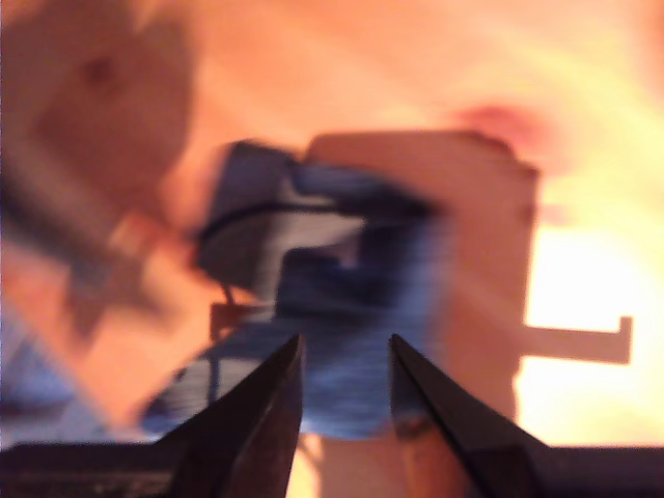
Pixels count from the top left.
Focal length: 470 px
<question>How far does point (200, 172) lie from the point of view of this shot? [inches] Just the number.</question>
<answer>9.8</answer>
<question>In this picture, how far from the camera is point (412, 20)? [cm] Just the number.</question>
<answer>21.8</answer>
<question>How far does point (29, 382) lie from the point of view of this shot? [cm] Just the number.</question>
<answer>28.3</answer>
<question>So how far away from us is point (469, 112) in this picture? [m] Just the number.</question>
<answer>0.210</answer>
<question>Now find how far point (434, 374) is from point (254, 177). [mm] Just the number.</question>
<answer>162</answer>
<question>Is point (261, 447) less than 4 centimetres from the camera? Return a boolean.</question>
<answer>False</answer>
